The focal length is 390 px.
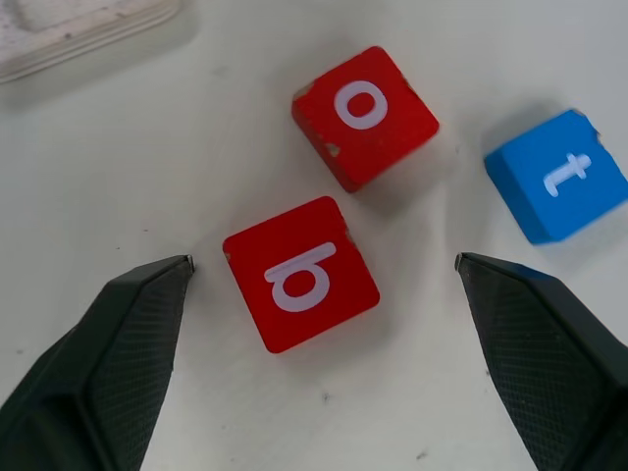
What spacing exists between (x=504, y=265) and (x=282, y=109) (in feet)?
0.241

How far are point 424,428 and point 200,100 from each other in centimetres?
11.1

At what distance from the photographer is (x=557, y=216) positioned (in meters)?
0.105

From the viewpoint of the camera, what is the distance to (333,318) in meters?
0.095

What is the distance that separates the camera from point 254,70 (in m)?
0.116

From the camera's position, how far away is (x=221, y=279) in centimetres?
10.4

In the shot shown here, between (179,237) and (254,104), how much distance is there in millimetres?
45

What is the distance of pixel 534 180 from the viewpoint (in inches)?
4.18

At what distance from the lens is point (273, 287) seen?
0.094m

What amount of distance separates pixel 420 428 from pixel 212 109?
0.348 feet

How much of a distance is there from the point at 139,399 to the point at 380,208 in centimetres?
7.6

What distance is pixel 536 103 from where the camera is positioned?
0.121 m

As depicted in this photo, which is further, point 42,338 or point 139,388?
point 42,338

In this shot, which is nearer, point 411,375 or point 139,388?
point 139,388

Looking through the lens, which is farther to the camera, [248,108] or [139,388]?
[248,108]

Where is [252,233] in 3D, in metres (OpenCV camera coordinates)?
(-0.014, -0.001, 0.097)

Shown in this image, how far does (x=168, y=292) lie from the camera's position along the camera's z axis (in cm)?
8.6

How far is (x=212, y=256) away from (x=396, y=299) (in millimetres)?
52

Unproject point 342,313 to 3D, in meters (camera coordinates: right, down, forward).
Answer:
(0.009, 0.019, 0.095)

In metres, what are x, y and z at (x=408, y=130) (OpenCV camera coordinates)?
(0.027, -0.028, 0.104)

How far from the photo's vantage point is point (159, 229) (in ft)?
0.347
